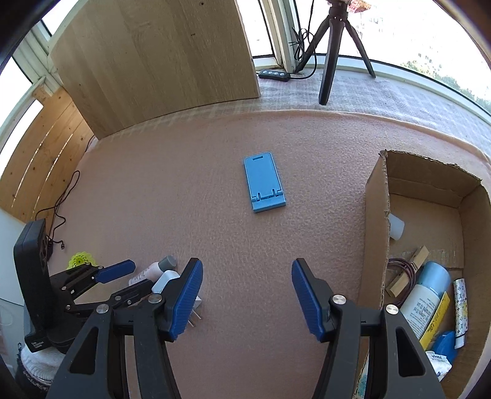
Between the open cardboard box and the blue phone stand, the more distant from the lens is the blue phone stand.
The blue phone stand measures 0.04 m across.
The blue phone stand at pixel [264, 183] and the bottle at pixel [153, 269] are 0.16 m apart.
